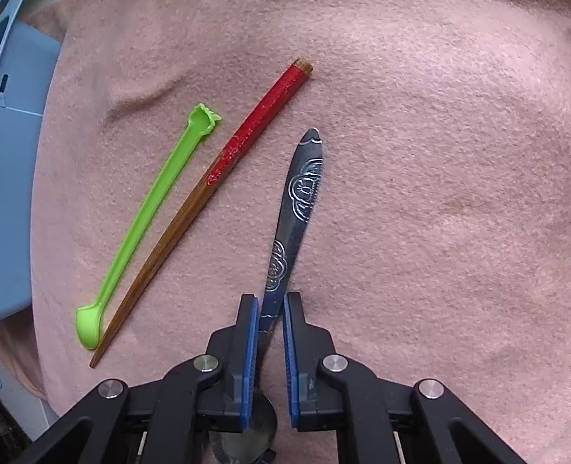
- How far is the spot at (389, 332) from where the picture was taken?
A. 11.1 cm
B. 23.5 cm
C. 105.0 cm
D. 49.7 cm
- A. 11.1 cm
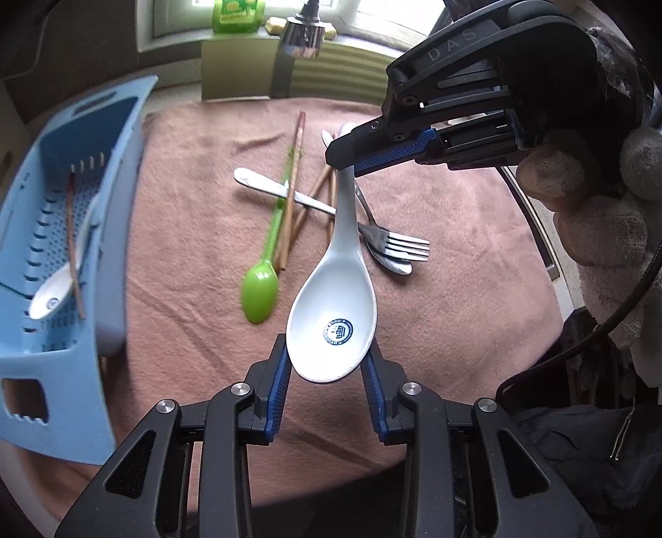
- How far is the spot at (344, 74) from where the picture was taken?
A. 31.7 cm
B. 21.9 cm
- A. 31.7 cm
